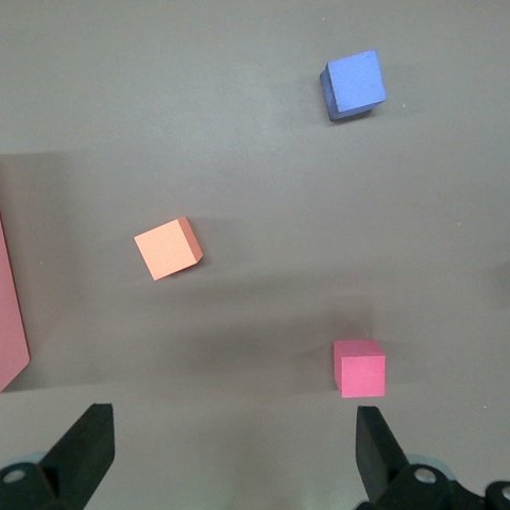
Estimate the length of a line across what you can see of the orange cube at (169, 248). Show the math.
Physical span ≈ 5.7 cm
Endpoints: (160, 227), (178, 269)
Apparent span = √((178 - 160)² + (269 - 227)²) = 46 px
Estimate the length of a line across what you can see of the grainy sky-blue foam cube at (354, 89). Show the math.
Physical span ≈ 6.5 cm
Endpoints: (346, 57), (360, 113)
Apparent span = √((360 - 346)² + (113 - 57)²) = 58 px
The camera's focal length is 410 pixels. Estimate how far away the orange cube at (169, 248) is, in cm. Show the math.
Depth = focal length · physical span / apparent span = 410 · 5.7 / 46 = 50.8 cm
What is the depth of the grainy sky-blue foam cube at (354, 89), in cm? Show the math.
Depth = focal length · physical span / apparent span = 410 · 6.5 / 58 = 45.9 cm
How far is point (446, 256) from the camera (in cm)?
57.9
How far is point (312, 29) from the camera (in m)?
0.524
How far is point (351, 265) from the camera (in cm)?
57.9
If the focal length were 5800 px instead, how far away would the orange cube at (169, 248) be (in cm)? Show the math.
Depth = focal length · physical span / apparent span = 5800 · 5.7 / 46 = 718.7 cm
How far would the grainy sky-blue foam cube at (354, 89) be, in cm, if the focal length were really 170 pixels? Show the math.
Depth = focal length · physical span / apparent span = 170 · 6.5 / 58 = 19.1 cm
